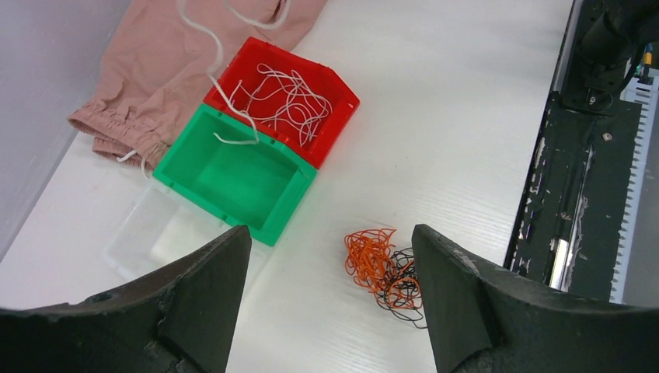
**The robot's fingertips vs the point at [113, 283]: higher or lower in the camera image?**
Higher

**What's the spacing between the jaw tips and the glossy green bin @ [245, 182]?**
38.0cm

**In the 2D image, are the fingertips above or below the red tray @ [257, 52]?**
Below

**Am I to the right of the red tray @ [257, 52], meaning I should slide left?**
Yes

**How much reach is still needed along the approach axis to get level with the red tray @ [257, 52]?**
38.5cm

